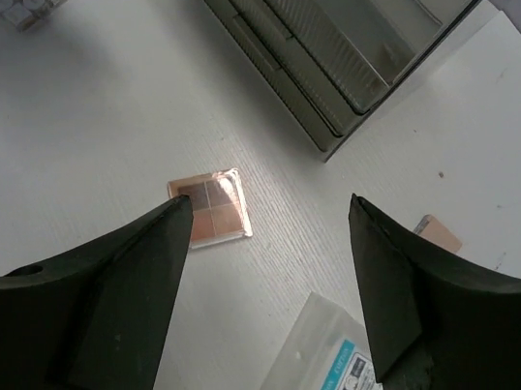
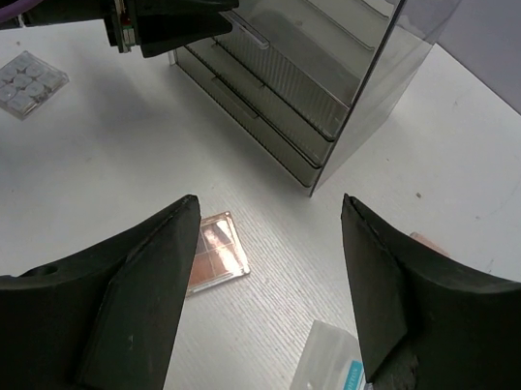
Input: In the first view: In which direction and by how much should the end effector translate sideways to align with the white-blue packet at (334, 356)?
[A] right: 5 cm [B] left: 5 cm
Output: [A]
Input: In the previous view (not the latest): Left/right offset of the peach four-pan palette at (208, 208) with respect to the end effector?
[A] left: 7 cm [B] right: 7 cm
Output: [A]
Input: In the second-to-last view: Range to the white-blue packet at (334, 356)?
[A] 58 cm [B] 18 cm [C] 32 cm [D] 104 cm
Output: [C]
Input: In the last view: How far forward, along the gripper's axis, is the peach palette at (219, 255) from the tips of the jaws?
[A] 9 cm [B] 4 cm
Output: [A]
